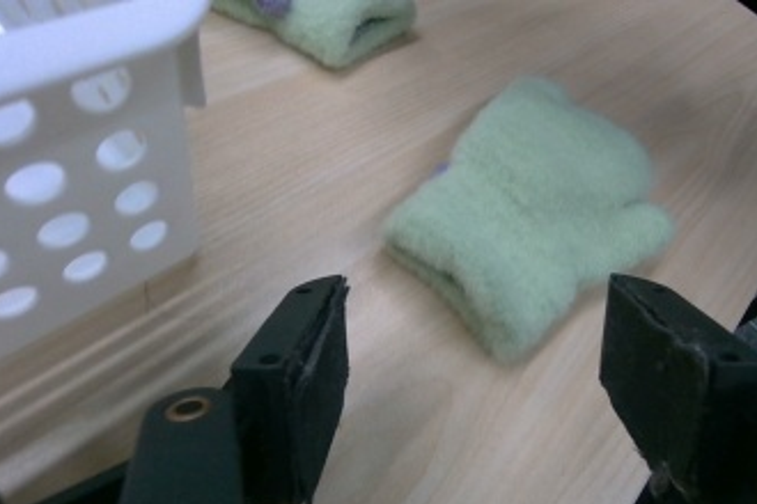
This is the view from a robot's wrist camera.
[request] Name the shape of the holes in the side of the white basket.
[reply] The holes are round.
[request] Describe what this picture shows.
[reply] A black gripper is positioned over a light wood-grain surface with a fuzzy pale green mitten between its jaws, another fuzzy green item at the top and a white basket with holes at the left.
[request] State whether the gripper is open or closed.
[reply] The gripper is open.
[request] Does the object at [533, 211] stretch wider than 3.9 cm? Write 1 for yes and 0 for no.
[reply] 1
